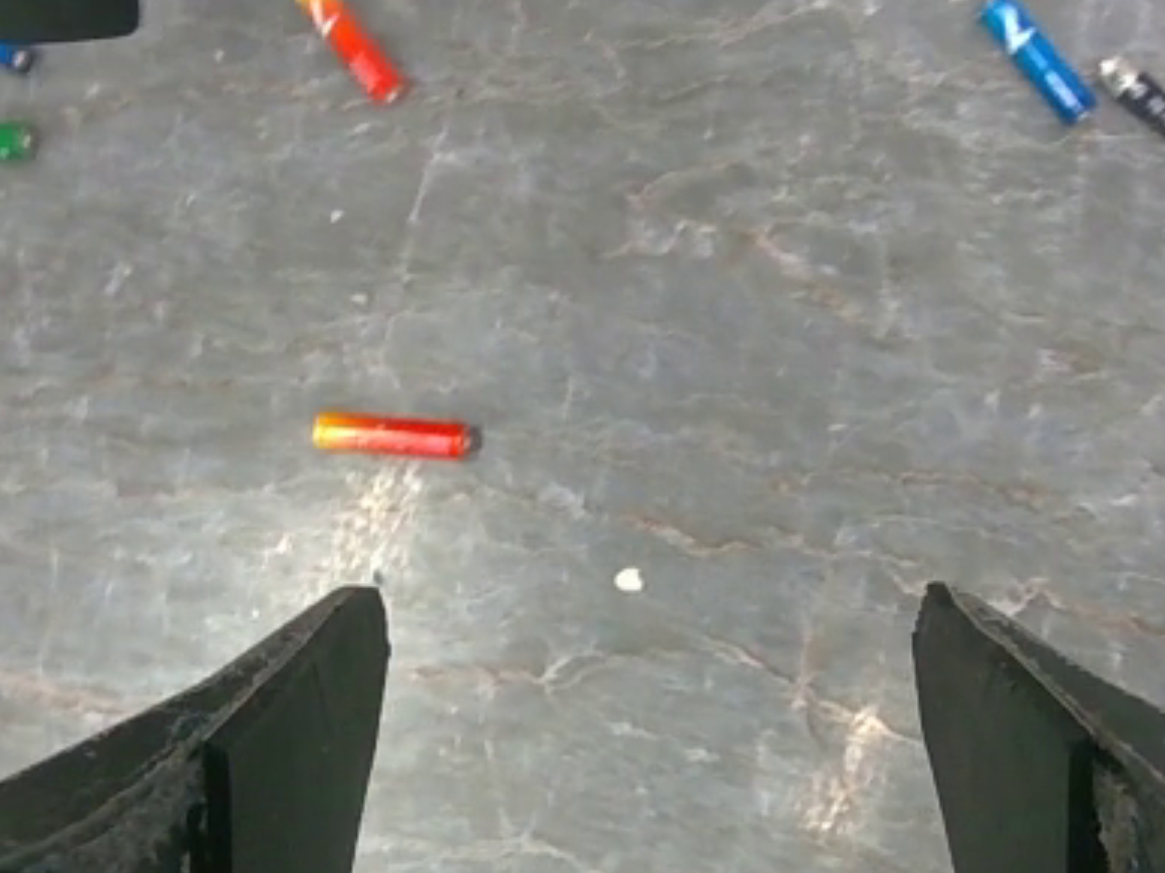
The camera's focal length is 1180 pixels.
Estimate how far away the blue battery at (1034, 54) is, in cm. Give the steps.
Actual size ≈ 4.2 cm
Edges: (990, 1), (1084, 114)
Apparent size = √((1084 - 990)² + (114 - 1)²) = 147 px
Distance from the camera = focal length · actual size / apparent size = 1180 · 4.2 / 147 = 33.7 cm
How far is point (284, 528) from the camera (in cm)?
33.3
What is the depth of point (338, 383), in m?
0.336
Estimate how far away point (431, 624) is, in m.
0.328
